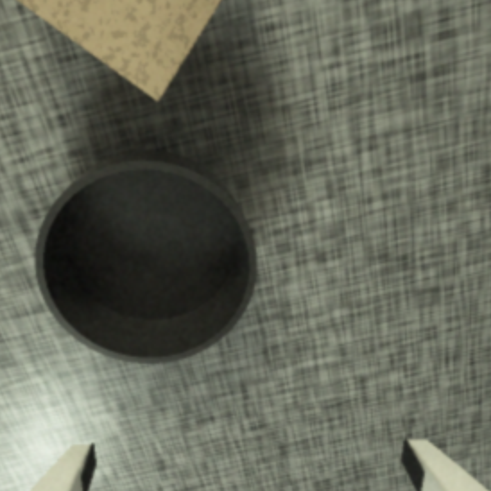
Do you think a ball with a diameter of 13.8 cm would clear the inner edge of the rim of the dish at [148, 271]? No
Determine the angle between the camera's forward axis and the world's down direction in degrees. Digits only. 22
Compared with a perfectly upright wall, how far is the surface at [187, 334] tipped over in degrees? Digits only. 2
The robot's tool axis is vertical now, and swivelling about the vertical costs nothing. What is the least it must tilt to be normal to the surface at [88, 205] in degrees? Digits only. 0
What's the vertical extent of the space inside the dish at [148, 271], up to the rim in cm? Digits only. 3.4
